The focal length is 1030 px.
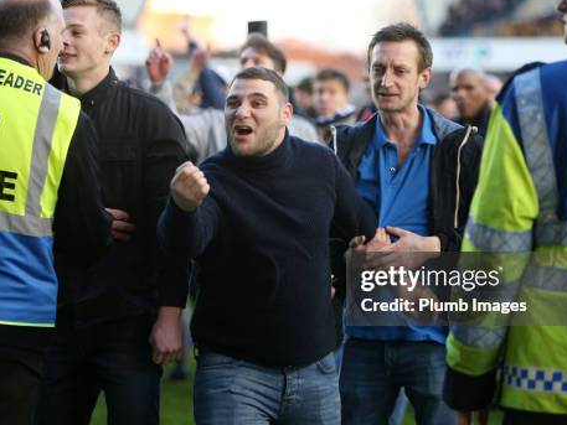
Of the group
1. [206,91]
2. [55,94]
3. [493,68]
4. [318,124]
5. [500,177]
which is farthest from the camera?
[493,68]

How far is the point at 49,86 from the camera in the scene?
3225 mm

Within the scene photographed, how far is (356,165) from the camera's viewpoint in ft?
13.9

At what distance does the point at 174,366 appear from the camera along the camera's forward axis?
821 centimetres

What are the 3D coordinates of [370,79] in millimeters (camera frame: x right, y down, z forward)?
(370, -565, 4400)

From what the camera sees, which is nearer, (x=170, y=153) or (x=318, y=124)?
(x=170, y=153)

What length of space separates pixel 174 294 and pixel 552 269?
5.26ft

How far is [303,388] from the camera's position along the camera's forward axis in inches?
139

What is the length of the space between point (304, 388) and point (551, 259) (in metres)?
1.20

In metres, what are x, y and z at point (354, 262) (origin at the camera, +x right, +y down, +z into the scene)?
(0.28, 0.19, 4.06)

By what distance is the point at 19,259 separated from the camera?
310 cm

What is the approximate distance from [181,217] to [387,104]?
1341 mm

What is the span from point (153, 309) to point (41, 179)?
896 millimetres

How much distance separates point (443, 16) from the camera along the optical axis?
149 feet

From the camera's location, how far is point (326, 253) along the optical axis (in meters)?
3.69

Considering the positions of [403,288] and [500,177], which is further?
[403,288]

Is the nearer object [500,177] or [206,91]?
[500,177]

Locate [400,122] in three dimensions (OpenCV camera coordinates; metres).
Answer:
(0.48, -0.37, 4.27)

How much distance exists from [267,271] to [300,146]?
533mm

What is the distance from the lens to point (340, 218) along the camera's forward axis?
12.6 feet

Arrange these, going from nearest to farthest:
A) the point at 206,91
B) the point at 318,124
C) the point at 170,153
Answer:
the point at 170,153, the point at 206,91, the point at 318,124

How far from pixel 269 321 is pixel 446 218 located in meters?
0.96

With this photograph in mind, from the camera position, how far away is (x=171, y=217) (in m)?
3.24
